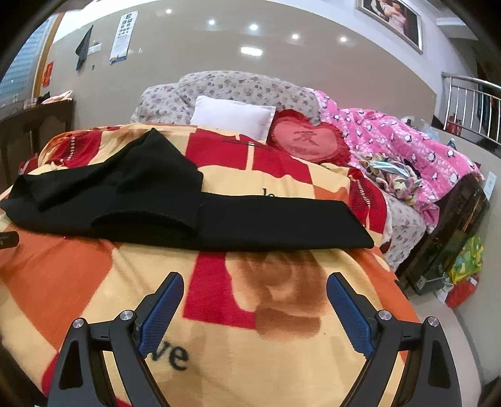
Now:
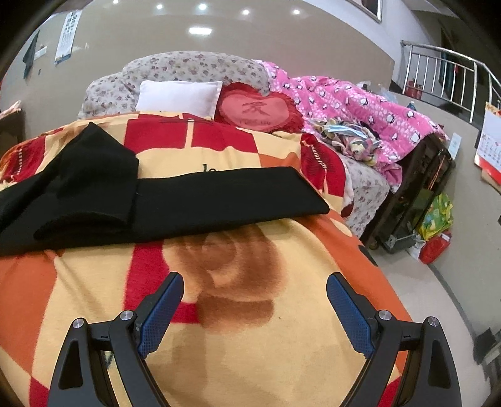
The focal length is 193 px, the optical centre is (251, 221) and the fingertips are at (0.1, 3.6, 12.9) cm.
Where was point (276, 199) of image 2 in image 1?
[329, 230]
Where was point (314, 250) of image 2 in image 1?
[359, 280]
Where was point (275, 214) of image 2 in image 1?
[327, 243]
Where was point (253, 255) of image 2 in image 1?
[306, 277]
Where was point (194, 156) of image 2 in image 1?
[255, 179]
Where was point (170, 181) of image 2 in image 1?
[233, 199]
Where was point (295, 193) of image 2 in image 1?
[346, 226]
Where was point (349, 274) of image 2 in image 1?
[385, 302]
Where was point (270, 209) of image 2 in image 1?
[324, 238]
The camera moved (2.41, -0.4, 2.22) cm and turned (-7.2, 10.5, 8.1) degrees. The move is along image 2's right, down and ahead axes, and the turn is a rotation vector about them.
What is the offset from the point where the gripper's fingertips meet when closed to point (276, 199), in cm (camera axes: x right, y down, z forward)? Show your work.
In image 1: (329, 230)
Lens distortion: too large to triangulate
Depth by eye ~ 20.7 cm
Right of the camera = (x - centre x) * depth / focal length = (276 - 251) * 20.7 / 193 = 2.7 cm
Down from the camera = (y - centre y) * depth / focal length = (199 - 221) * 20.7 / 193 = -2.4 cm
From the fingertips = (right, down, depth) - fingertips = (2.7, -2.4, 20.7) - (0.1, 3.6, 12.9) = (2.6, -6.0, 7.8) cm
Between the fingers? no
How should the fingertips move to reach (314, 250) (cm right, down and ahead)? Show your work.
In image 1: (359, 280)
Lens distortion: too large to triangulate
Depth by eye ~ 17.2 cm
Right of the camera ~ 5.9 cm
Down from the camera ~ 2.7 cm
From the fingertips = (right, down, depth) - fingertips = (5.9, 2.7, 17.2) - (0.1, 3.6, 12.9) = (5.8, -0.9, 4.3) cm
Between the fingers? no
